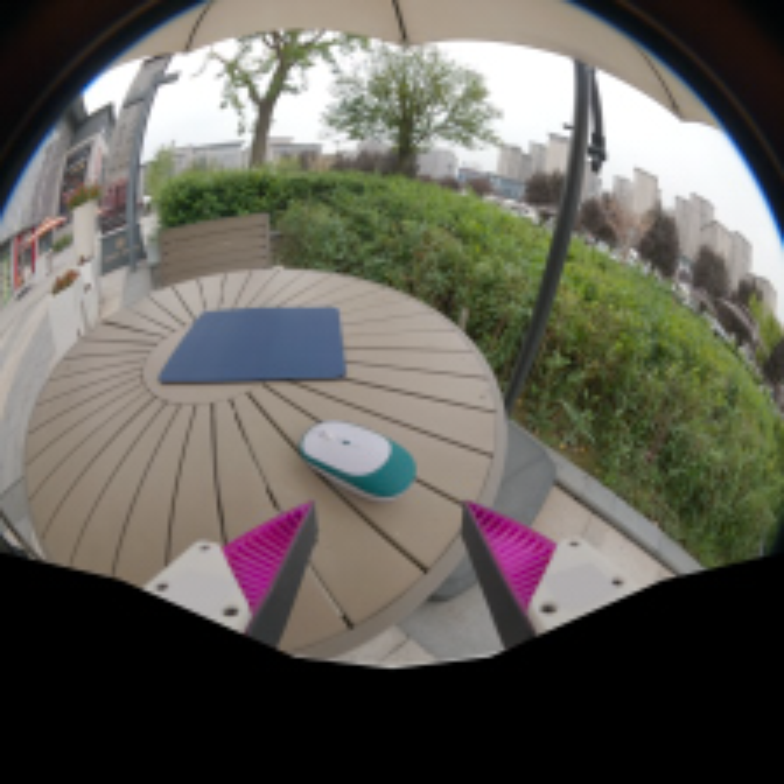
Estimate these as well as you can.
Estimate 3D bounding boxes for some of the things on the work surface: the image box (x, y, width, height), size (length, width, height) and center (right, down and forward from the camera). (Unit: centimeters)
- white and teal mouse: [301, 420, 115, 80]; [9.7, 5.3, 2.9]; [-3.1, 6.1, 25.5] cm

